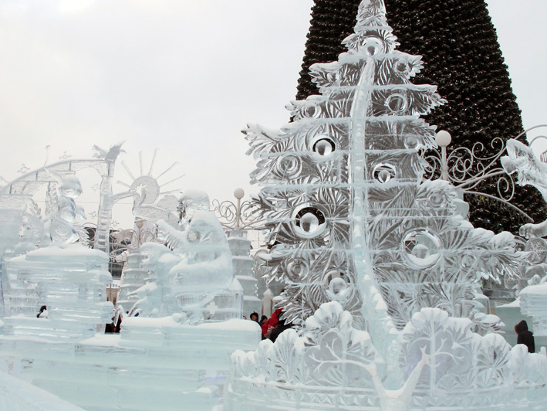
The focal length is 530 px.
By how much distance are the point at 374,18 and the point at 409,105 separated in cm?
83

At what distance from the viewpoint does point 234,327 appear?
169 inches

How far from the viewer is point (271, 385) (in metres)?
3.31

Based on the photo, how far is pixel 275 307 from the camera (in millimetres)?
4428

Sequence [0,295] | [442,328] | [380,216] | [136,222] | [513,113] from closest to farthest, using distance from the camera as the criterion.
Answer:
[442,328], [380,216], [0,295], [136,222], [513,113]

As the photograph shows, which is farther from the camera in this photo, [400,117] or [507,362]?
[400,117]

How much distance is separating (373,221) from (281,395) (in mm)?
1549

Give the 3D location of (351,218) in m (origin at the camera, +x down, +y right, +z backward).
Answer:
(0.10, 0.60, -4.09)

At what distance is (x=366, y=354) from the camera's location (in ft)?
10.5

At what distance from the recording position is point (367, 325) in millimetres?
3828

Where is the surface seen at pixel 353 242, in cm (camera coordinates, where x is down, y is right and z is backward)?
(27, 60, -398)

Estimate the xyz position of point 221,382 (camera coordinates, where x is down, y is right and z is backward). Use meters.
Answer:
(1.44, -0.42, -4.36)

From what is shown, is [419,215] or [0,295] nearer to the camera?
[419,215]

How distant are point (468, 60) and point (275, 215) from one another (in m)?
9.59

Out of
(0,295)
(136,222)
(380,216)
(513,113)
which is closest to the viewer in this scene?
(380,216)

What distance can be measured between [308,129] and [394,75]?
904 mm

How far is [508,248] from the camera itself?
4.15 meters

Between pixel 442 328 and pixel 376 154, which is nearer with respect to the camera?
pixel 442 328

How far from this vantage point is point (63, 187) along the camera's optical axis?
5.42m

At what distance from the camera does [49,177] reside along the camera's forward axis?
23.3 ft

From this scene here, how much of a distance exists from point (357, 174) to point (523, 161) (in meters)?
1.22

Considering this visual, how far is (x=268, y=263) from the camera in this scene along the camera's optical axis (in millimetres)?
4255

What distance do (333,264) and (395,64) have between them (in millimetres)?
1772
